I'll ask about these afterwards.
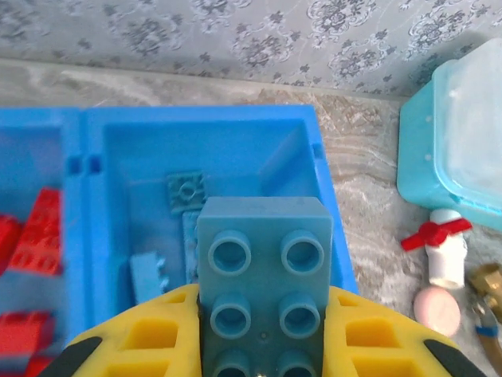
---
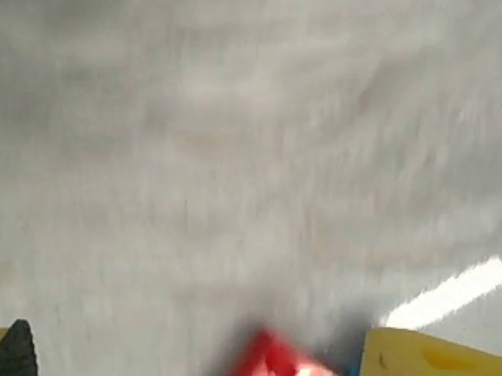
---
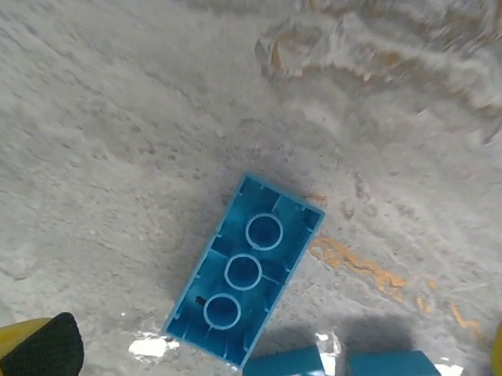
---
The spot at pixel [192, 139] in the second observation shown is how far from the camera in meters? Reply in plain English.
Roughly 0.236 metres from the viewpoint.
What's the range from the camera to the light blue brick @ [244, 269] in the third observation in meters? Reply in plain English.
Approximately 0.156 metres.
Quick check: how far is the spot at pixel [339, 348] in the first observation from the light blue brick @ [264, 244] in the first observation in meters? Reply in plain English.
Somewhere around 0.027 metres.
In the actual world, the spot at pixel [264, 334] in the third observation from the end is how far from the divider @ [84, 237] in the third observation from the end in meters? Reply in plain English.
It comes to 0.126 metres.
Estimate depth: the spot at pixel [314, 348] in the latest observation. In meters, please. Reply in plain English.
I'd estimate 0.174 metres.
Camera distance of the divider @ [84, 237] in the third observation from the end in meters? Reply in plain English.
Roughly 0.164 metres.
